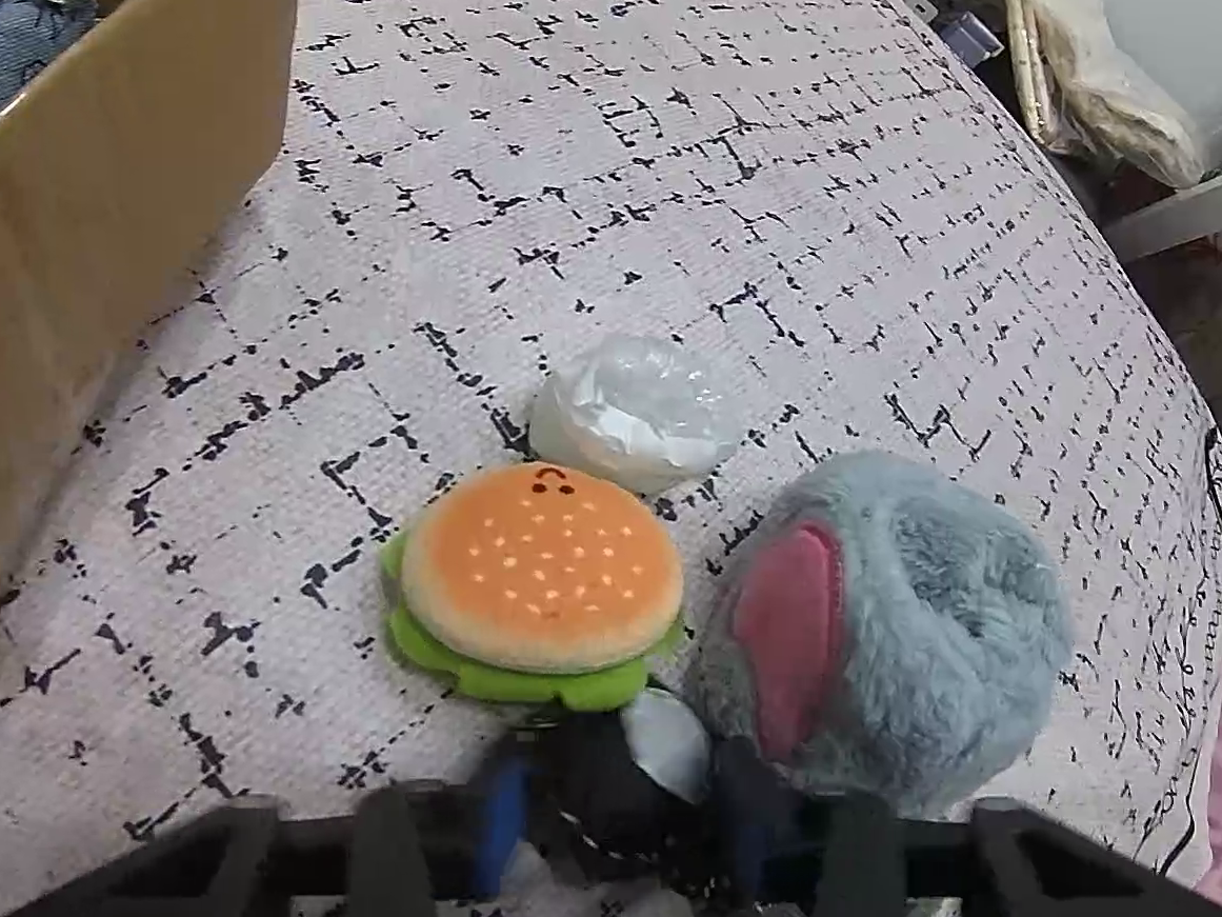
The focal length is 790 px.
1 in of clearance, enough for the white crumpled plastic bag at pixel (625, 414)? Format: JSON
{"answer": false}
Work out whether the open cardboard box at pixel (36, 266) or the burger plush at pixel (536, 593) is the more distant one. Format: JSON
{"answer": "burger plush"}
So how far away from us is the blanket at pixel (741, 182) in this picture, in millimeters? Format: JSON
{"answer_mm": 265}
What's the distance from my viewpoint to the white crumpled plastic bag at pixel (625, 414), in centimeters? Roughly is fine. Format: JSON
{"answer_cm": 16}
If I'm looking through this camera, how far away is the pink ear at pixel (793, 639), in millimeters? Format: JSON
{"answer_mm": 158}
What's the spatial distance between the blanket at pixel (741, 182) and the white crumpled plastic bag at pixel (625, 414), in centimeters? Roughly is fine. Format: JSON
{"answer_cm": 16}
